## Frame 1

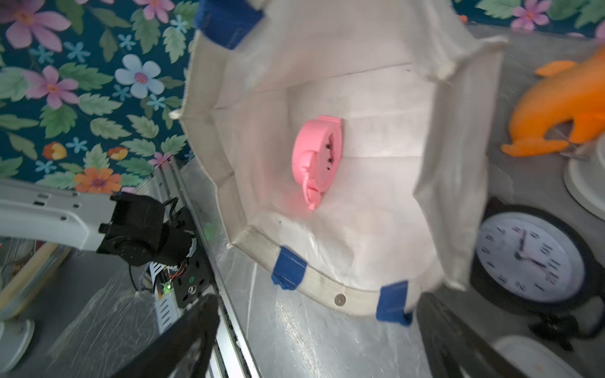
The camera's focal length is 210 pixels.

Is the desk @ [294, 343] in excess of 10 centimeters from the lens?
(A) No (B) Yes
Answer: B
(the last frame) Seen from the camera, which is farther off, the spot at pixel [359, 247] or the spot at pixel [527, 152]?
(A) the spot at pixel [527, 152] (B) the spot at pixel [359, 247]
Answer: A
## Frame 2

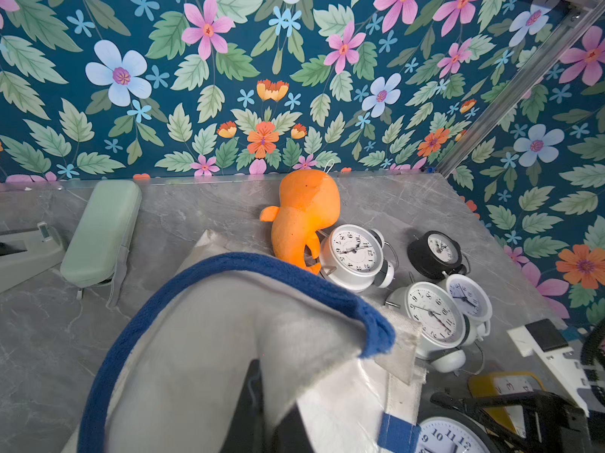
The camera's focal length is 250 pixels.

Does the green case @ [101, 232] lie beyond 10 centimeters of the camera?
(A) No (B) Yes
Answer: B
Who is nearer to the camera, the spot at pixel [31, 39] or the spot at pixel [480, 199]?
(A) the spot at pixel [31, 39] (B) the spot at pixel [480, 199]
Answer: A
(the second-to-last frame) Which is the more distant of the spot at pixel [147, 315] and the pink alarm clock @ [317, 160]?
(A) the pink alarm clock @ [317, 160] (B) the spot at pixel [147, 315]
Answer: B
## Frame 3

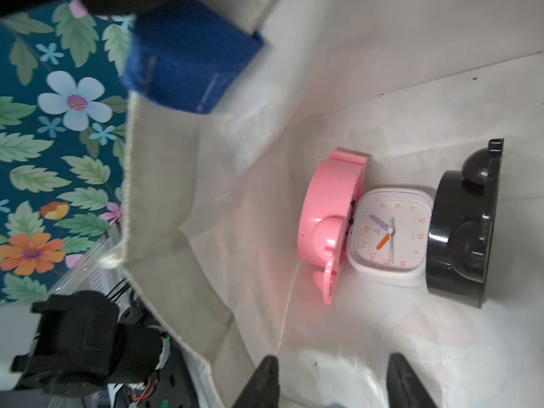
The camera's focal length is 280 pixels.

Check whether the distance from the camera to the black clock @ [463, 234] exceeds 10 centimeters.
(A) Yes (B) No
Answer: A
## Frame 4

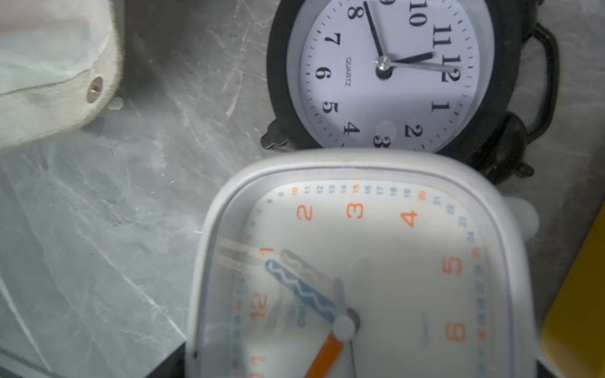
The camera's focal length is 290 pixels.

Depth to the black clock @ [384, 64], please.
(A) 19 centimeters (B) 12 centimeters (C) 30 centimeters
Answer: B
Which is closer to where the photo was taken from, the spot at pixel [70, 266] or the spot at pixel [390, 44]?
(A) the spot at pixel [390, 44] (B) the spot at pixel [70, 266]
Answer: A
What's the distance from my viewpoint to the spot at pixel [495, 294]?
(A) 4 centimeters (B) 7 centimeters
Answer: B
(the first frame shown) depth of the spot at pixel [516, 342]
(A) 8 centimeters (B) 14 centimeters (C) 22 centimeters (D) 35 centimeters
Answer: C
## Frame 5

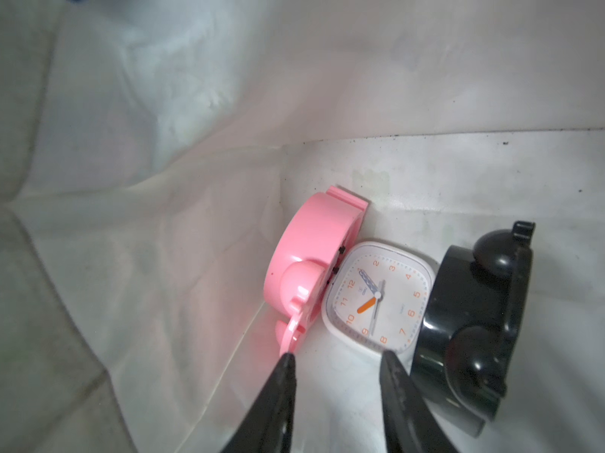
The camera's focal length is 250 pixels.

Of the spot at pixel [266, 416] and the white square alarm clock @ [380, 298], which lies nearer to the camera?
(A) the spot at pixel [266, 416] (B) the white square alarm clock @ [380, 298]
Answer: A
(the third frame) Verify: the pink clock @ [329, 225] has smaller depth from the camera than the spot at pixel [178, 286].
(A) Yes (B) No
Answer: B
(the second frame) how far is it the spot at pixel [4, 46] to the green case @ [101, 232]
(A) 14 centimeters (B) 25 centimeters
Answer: B
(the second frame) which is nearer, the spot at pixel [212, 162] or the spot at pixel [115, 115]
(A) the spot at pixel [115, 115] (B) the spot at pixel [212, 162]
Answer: A
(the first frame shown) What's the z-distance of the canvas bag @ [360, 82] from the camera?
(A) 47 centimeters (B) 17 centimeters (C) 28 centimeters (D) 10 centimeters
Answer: C
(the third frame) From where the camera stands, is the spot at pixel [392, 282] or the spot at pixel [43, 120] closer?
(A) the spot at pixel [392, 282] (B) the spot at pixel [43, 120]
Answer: A
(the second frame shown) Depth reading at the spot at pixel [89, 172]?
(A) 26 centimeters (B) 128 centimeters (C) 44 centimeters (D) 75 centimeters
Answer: C
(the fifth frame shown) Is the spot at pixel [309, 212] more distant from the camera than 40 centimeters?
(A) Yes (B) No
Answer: B
